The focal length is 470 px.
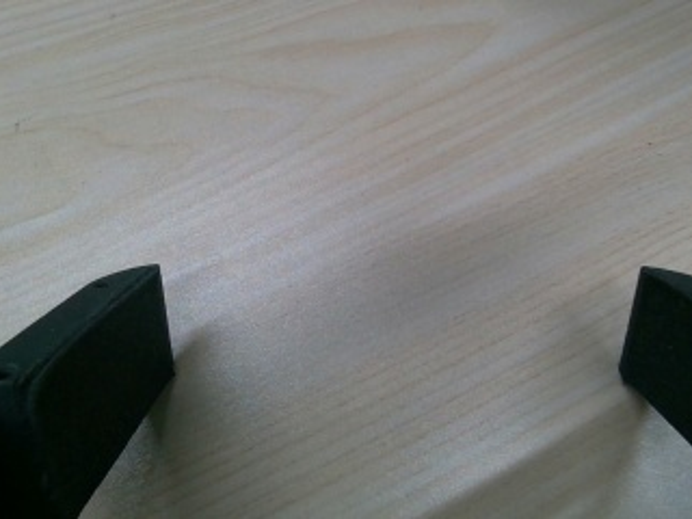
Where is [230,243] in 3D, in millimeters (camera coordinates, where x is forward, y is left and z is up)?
(140, 34, 5)

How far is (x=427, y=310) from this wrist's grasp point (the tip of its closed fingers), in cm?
2.1

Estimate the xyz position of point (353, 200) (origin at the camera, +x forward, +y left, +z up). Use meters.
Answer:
(0.147, -0.002, 0.019)

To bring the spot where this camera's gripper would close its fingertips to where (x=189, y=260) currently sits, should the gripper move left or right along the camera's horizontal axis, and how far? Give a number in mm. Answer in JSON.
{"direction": "left", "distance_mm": 57}

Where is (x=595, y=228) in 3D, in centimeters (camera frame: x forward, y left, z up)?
(14.2, -7.6, 1.0)

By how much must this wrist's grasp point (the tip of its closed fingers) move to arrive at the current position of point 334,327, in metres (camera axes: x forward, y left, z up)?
(0.014, 0.014, -0.011)

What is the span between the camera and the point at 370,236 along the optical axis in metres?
0.14

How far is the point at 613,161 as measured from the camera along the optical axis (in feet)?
0.50

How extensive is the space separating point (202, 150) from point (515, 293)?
109mm

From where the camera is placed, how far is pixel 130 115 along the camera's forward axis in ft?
0.54

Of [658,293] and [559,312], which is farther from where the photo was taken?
[559,312]

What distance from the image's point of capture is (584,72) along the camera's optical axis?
6.78 inches

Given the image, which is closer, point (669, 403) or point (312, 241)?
point (669, 403)

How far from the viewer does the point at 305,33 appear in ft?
0.60

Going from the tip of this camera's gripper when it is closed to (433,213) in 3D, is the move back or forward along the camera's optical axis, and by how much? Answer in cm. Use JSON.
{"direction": "forward", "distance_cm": 3.1}

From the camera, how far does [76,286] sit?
0.440 ft

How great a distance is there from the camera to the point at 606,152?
0.15 metres

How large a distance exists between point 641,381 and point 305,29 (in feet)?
0.54

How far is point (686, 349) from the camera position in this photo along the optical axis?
0.08 m

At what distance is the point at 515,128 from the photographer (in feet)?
0.53

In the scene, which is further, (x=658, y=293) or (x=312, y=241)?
(x=312, y=241)

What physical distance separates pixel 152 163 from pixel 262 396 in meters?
0.09

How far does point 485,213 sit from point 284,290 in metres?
0.07

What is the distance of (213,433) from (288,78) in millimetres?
123

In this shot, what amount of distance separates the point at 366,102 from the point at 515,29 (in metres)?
0.07
